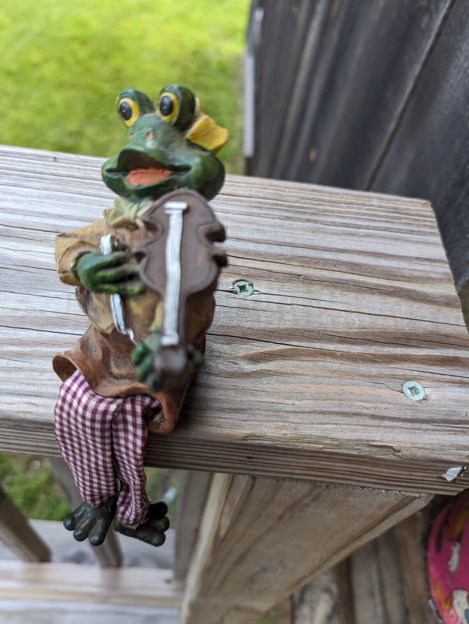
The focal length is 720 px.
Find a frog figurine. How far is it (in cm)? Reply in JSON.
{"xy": [137, 309], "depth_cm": 21.5}
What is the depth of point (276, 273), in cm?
29.3
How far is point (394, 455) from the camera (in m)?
0.245
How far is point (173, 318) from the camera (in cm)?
19.6
